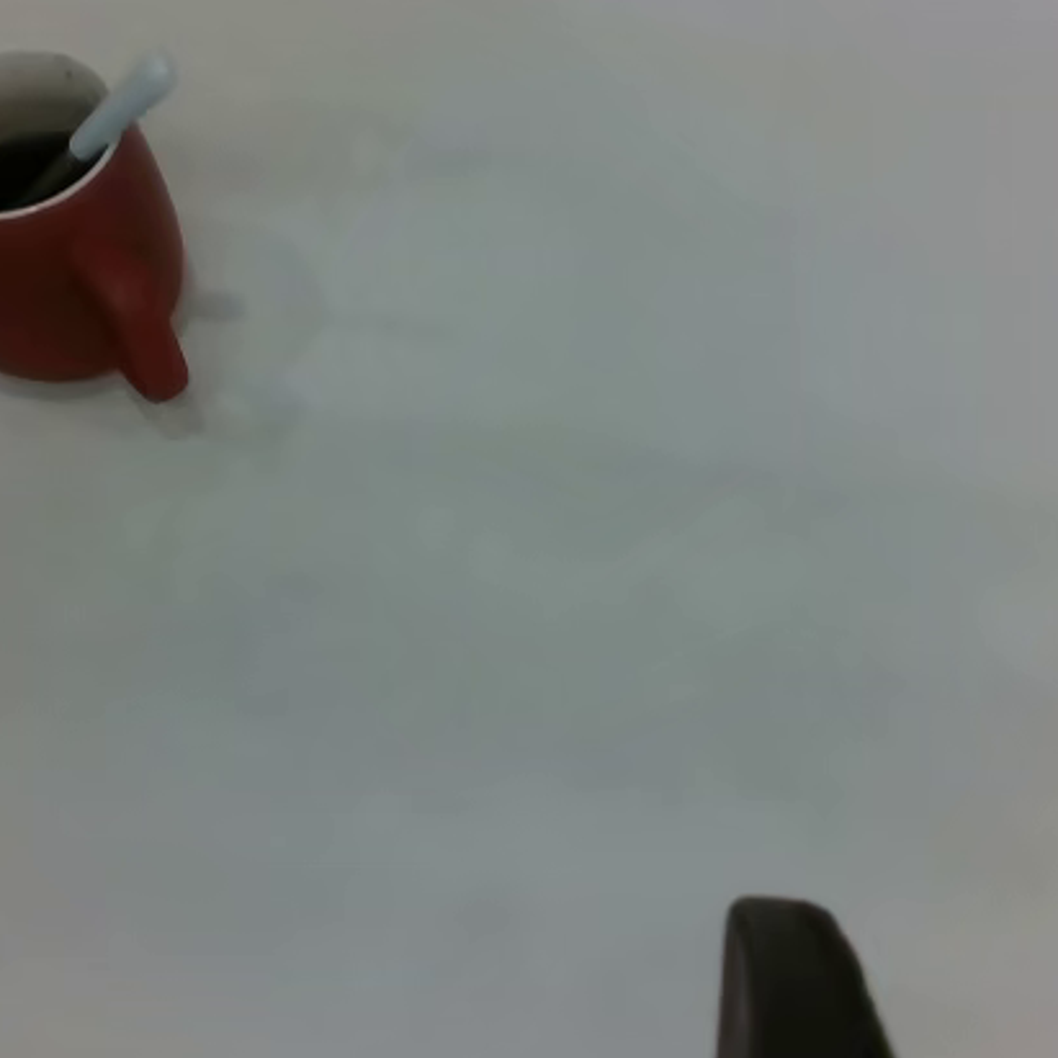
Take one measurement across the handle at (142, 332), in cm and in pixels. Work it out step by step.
Physical size ≈ 6.0 cm
Edges: (102, 242), (171, 397)
Apparent size = √((171 - 102)² + (397 - 242)²) = 170 px
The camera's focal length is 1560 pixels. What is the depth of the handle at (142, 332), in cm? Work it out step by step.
Depth = focal length · physical size / apparent size = 1560 · 6.0 / 170 = 55.1 cm
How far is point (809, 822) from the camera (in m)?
0.50
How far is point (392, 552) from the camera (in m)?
0.55
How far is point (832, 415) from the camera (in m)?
0.58
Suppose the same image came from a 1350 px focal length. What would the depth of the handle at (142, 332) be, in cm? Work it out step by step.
Depth = focal length · physical size / apparent size = 1350 · 6.0 / 170 = 47.6 cm
